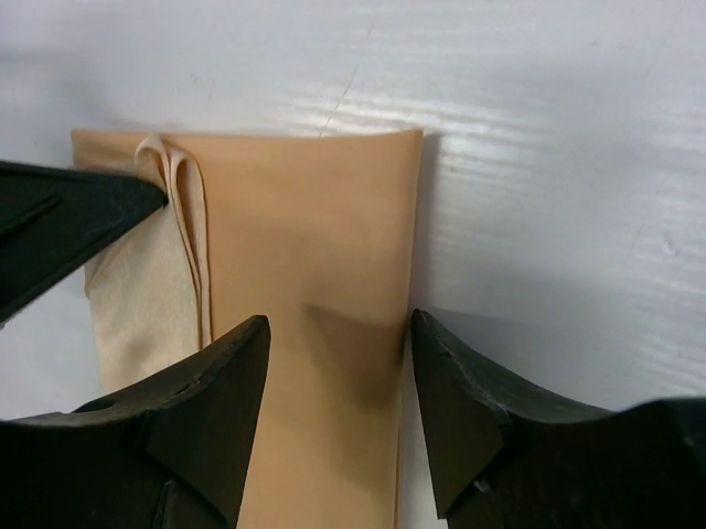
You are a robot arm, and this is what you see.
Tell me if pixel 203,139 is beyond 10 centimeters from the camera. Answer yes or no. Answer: Yes.
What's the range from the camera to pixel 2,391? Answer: 30.2 centimeters.
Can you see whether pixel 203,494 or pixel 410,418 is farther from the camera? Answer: Pixel 410,418.
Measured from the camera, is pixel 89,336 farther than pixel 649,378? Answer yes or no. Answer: Yes.
